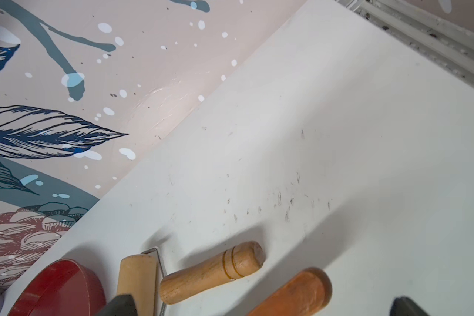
A straight line from the red plate at <61, 299> to the wooden rolling pin at <236, 262> would be 14.7 inches long.
Judging from the image, the wooden rolling pin at <236, 262> is about 4.6 inches long.
Out of the red plate at <61, 299> and the handle at <303, 296>, the one further from the camera is the red plate.
